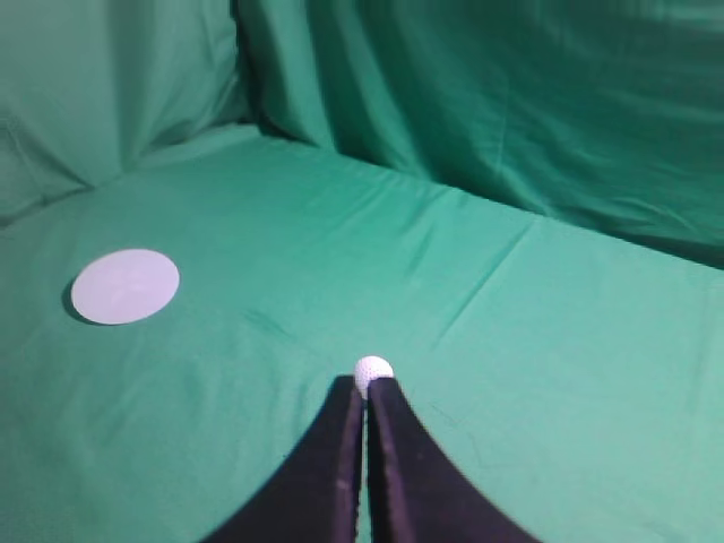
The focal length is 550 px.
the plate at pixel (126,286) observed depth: 64.4 cm
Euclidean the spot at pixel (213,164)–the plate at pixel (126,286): 29.8 cm
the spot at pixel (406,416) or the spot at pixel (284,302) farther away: The spot at pixel (284,302)
